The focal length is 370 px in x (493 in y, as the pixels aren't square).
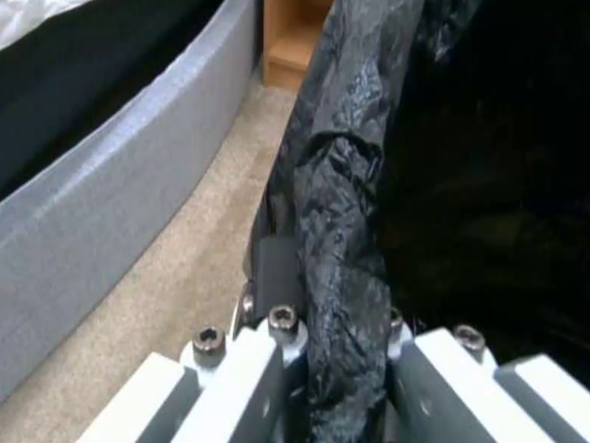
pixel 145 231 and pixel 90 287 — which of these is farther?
pixel 145 231

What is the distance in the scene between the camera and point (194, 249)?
0.646 metres

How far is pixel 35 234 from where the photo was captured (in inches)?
17.01

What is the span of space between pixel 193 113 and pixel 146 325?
291mm

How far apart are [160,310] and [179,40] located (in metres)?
0.361

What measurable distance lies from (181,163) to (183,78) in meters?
0.111

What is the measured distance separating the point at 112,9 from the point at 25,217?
0.239m

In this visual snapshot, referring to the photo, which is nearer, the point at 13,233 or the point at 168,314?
the point at 13,233

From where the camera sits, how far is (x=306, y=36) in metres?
0.976

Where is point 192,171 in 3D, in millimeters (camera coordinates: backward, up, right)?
(-700, 72, -198)

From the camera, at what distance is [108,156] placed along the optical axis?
500mm

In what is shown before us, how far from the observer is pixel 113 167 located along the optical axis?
51.3 cm

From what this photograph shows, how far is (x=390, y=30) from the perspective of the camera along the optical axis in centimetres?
11.9

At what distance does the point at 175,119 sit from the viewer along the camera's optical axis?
2.012ft

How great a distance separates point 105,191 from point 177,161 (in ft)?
0.508

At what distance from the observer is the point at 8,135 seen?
0.408 m

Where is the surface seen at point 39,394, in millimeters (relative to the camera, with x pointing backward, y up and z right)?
(-474, -175, -344)

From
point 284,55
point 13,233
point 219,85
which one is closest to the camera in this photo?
point 13,233

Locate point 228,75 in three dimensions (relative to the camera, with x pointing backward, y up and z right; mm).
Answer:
(-767, 228, -139)

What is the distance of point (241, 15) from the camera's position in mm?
787

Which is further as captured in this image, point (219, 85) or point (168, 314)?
point (219, 85)

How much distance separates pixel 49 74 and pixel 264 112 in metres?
0.511

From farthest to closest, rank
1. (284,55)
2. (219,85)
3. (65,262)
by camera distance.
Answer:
(284,55), (219,85), (65,262)
